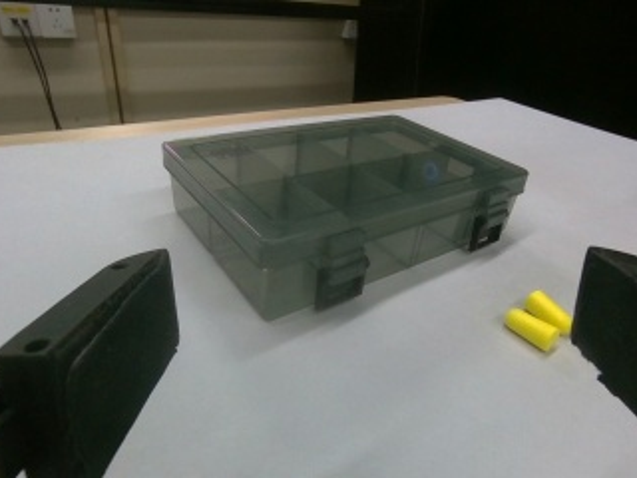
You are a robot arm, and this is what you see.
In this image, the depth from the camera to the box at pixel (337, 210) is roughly 8.3 in.
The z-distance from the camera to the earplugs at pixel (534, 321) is 8.1 in.
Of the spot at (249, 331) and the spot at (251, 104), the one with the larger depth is the spot at (251, 104).
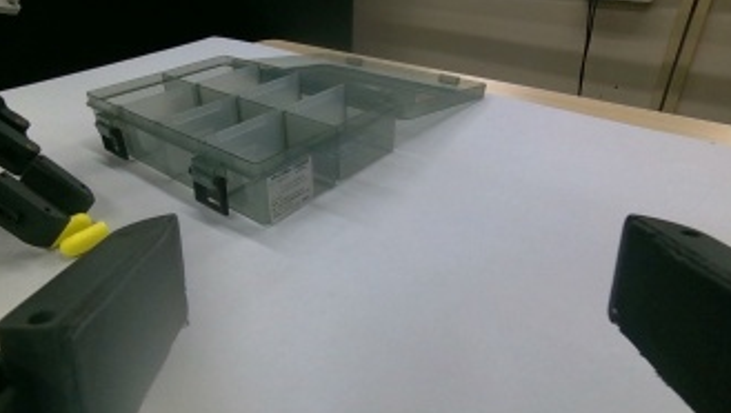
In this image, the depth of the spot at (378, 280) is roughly 9.2 in.
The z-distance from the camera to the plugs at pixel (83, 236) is 9.8 in.
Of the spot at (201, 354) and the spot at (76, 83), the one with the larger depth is the spot at (76, 83).
